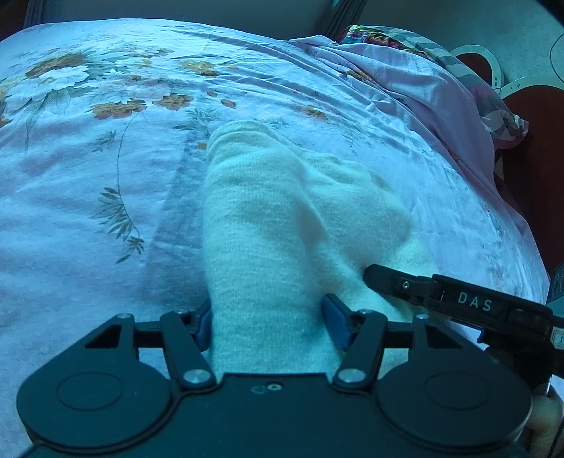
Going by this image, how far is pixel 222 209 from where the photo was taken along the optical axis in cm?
15.1

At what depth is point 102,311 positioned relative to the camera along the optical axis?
109 mm

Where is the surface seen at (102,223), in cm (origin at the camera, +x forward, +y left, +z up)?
(14.1, 11.1, 1.0)

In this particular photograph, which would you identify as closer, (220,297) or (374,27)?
(220,297)

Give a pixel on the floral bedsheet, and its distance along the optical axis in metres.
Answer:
[88, 175], 0.156 metres

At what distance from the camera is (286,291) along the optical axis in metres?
0.129

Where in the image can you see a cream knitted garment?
(282, 218)

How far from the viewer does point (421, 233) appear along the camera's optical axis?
0.265 metres

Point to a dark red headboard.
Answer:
(529, 148)

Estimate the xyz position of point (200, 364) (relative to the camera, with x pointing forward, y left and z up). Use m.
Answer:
(0.064, 0.021, -0.035)

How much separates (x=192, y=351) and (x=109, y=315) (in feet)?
0.237

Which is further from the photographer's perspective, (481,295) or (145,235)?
(145,235)

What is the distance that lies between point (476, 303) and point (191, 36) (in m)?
0.738

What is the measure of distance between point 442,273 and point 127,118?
0.362m

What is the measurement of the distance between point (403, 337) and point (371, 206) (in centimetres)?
15.1

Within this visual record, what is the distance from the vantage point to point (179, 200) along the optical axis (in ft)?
0.572

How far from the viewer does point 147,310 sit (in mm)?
123

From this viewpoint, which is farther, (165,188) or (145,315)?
(165,188)

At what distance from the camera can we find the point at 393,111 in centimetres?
56.2

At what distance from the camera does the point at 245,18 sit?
45.21 inches
